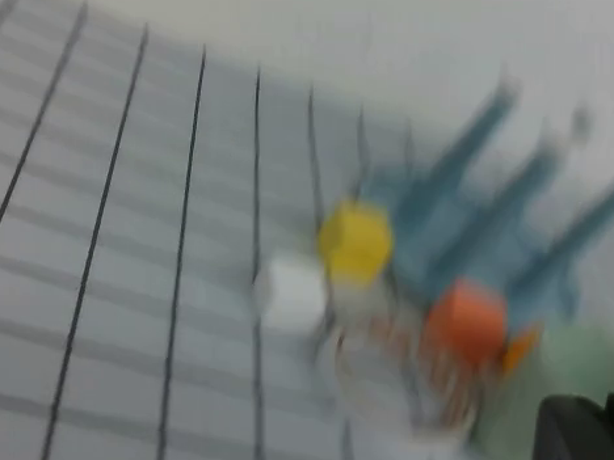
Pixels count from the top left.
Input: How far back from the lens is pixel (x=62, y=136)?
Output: 46.1cm
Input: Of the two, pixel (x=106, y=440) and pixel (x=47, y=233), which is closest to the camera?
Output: pixel (x=106, y=440)
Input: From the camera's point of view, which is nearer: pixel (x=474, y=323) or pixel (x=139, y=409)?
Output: pixel (x=139, y=409)
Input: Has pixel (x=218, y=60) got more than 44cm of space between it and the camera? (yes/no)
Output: yes
